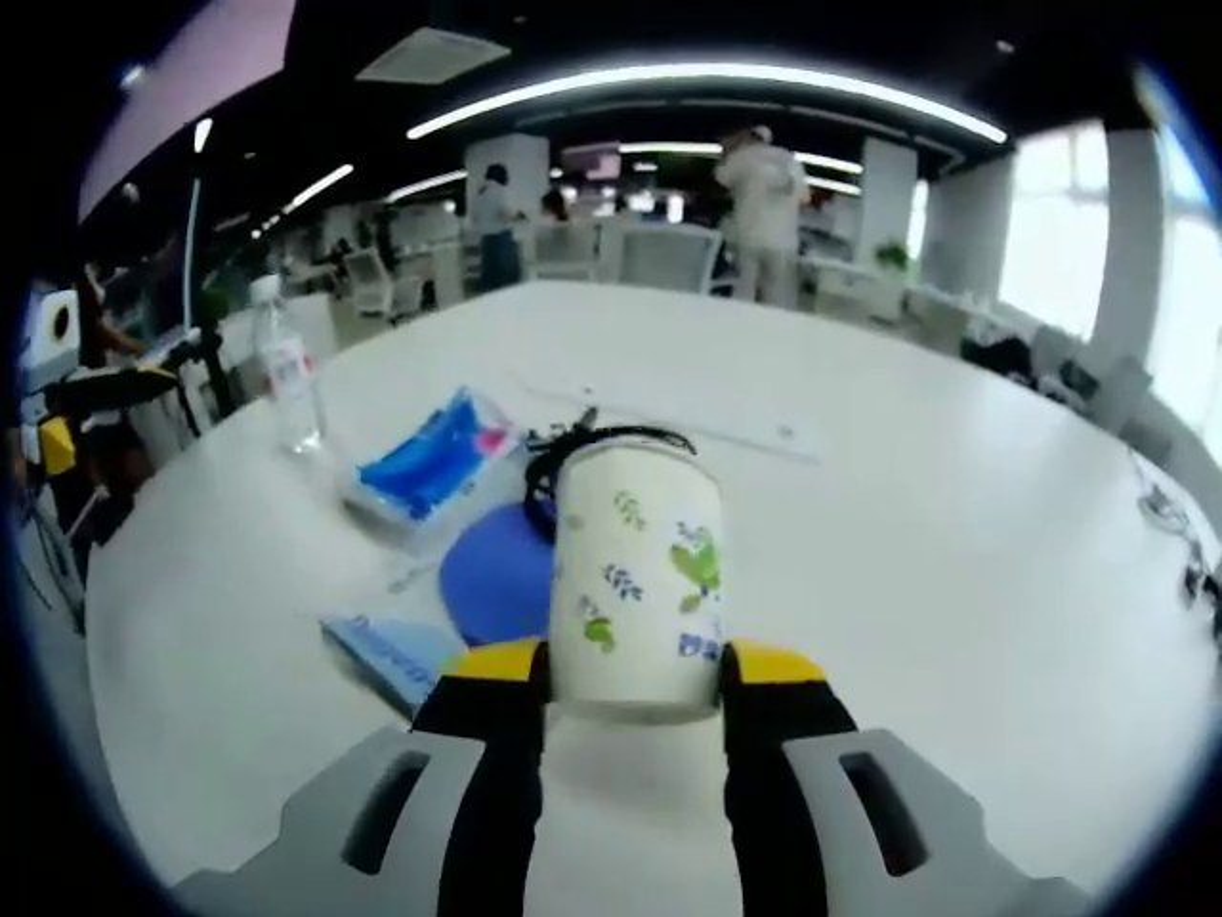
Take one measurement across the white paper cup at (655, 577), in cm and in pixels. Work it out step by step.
Physical span ≈ 4.9 cm
Edge pixels: (552, 577), (720, 577)
Apparent span = 720 - 552 = 168 px
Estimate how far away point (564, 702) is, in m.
0.09
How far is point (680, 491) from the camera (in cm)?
12.4
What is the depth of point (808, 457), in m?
0.31
